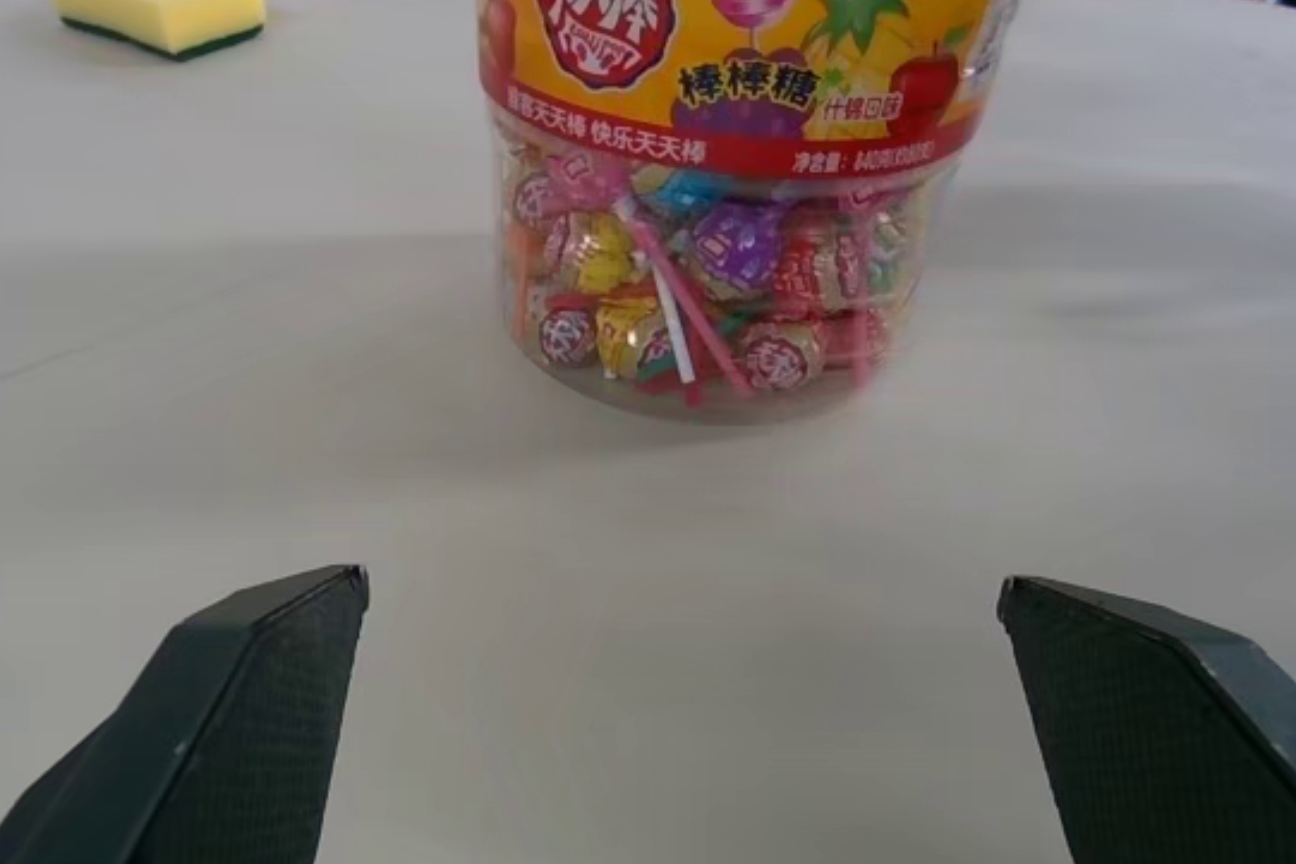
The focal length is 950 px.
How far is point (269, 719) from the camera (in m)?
0.074
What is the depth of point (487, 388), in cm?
28.5
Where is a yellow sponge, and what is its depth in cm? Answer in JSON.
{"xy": [178, 13], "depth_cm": 44.4}
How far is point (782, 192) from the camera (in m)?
0.209
